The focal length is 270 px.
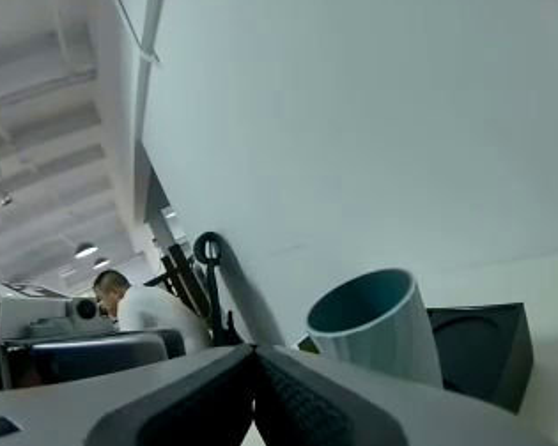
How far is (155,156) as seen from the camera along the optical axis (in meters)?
1.914

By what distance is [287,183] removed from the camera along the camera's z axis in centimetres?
83.8

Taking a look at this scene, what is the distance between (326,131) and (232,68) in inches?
16.02

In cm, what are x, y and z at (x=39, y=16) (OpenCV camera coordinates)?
(-201.5, -174.5, 138.4)

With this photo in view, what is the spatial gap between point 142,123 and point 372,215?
1.853 m

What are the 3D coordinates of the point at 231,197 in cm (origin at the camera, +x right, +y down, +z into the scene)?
(-21.5, -11.5, 118.7)

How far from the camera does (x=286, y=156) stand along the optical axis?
789 mm

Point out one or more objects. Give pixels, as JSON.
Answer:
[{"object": "cup", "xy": [376, 322]}]

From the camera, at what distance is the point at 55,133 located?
286.3 cm

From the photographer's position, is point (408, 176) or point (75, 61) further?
point (75, 61)

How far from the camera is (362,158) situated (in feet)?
1.951

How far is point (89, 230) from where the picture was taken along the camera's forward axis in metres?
4.853

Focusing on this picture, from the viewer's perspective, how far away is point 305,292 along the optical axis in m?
1.056

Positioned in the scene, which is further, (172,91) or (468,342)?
(172,91)

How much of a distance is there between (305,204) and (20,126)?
157.83 inches

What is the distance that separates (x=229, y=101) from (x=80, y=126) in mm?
3531

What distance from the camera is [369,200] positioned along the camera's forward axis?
632mm

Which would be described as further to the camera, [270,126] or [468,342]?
[270,126]
